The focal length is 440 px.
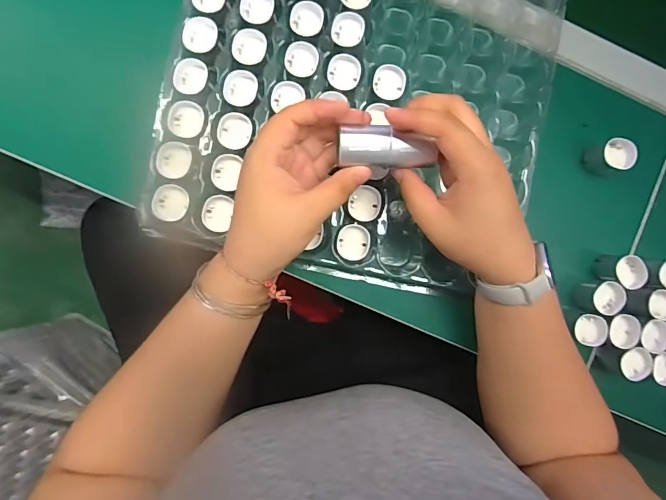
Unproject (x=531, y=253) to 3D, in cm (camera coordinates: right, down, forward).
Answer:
(14.5, 0.3, 31.3)

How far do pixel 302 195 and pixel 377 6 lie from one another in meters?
0.20

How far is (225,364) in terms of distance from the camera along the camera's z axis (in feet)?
1.24

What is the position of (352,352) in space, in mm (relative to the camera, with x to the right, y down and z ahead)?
(24, 121, 523)

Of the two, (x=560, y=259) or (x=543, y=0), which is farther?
(x=560, y=259)

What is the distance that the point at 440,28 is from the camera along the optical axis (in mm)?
429

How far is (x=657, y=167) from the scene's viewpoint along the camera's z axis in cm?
42.5

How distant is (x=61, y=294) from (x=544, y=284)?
46.66 inches

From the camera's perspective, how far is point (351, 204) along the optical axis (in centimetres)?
38.6

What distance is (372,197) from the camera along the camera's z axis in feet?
1.26

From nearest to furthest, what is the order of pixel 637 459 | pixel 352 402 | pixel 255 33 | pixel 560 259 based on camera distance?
1. pixel 352 402
2. pixel 255 33
3. pixel 560 259
4. pixel 637 459

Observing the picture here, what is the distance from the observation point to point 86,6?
549 millimetres

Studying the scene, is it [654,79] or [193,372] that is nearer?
[193,372]

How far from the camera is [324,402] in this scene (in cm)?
34.2

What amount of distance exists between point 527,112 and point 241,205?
28.8 cm

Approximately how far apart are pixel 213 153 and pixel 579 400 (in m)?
0.36

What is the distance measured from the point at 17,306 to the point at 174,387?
100.6cm

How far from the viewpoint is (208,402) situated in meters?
0.38

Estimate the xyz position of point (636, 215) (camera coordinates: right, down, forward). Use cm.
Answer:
(31.1, -3.5, 43.0)

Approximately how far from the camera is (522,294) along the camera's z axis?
30.6cm

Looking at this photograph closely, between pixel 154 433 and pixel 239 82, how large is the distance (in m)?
0.30

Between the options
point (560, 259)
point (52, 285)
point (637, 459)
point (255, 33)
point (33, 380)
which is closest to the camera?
point (255, 33)

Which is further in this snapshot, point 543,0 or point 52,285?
point 52,285
